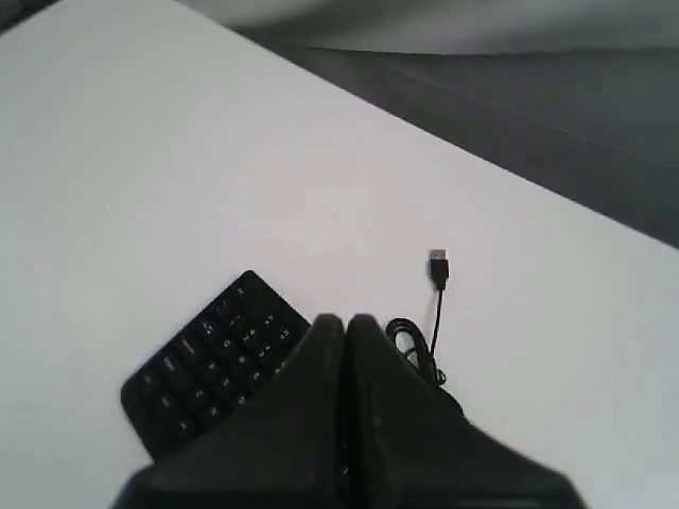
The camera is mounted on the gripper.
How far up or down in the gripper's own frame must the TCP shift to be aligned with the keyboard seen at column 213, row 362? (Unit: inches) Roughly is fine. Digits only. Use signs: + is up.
-6
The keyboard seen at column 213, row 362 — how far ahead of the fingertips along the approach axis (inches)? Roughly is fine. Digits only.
10
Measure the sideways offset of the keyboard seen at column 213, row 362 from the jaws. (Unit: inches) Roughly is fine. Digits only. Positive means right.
-4
